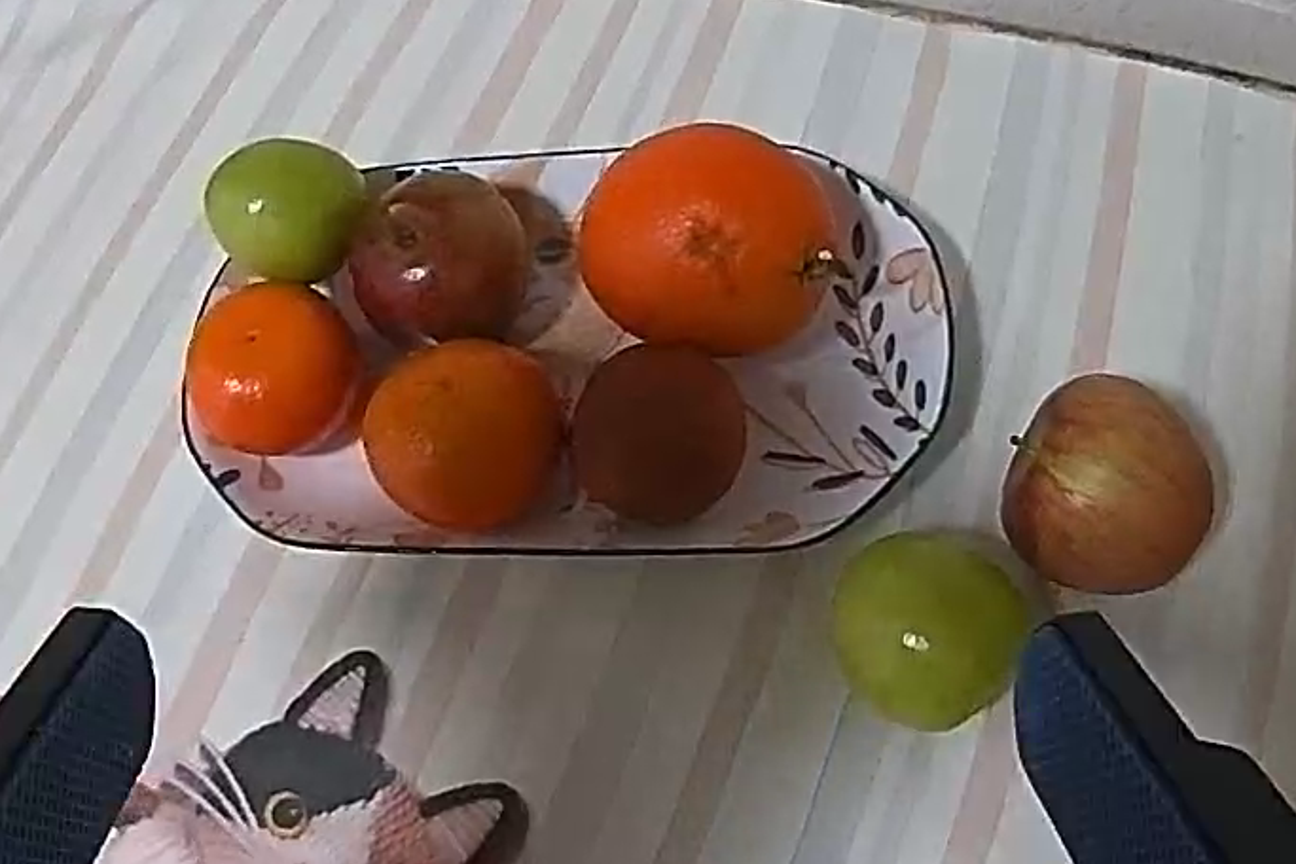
If I'm looking into the lens and want the brownish fruit at pixel [656, 438] moved next to the green fruit at pixel [929, 626], do I move it to my left or right? -> left
To bring the green fruit at pixel [929, 626] to the middle of the view, should the viewport pan right or left? -> right
